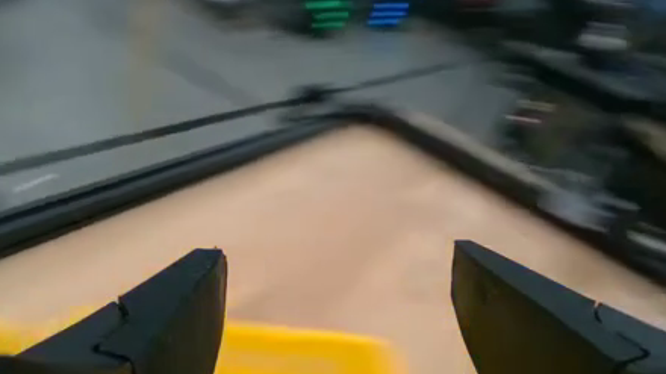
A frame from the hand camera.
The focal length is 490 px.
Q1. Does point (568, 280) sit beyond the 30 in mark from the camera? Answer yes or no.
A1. No.

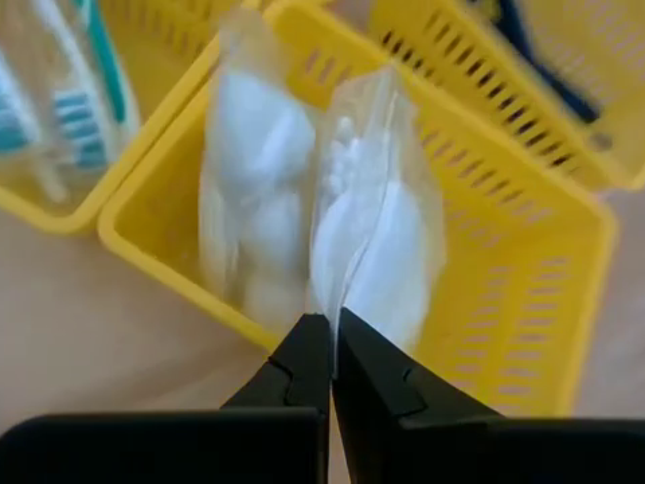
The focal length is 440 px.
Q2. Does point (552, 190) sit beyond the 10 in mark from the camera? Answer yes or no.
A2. No.

